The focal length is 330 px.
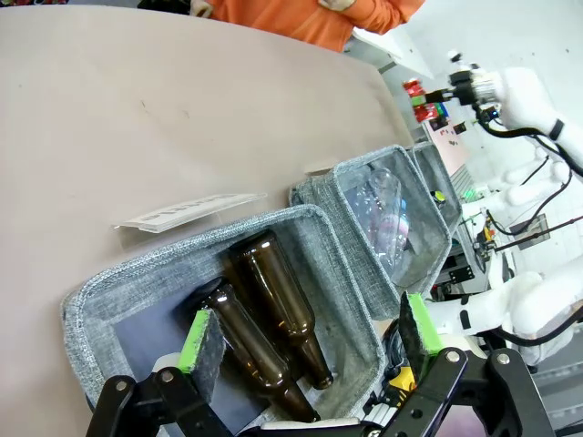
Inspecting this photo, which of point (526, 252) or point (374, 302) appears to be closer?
point (374, 302)

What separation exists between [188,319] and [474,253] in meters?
1.88

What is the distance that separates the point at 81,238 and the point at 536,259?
10.910 feet

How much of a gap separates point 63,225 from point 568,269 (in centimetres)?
97.6

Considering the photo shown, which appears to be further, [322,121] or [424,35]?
[424,35]

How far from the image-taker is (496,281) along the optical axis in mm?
1818

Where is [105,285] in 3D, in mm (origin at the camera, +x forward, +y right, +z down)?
(199, -127, 42)

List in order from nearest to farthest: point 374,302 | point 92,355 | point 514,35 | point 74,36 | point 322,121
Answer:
point 92,355 < point 74,36 < point 374,302 < point 322,121 < point 514,35

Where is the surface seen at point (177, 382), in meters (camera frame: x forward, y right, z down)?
(0.090, -0.035, 0.049)

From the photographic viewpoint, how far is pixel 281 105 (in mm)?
520

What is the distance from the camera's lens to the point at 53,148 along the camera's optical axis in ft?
0.79

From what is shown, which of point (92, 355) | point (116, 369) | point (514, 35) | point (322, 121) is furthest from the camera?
point (514, 35)

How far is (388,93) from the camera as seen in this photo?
980mm

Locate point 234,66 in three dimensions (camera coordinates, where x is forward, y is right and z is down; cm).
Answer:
(46.3, -8.7, -24.1)

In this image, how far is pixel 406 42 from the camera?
6.199 feet

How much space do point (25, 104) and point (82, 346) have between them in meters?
0.23

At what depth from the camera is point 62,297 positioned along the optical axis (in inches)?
8.58

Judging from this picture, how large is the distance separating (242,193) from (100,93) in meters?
0.21

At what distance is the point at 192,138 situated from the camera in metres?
0.37

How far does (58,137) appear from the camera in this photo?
0.25 metres

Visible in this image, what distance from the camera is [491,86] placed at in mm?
651

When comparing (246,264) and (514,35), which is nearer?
(246,264)

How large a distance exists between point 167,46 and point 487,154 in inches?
107.50
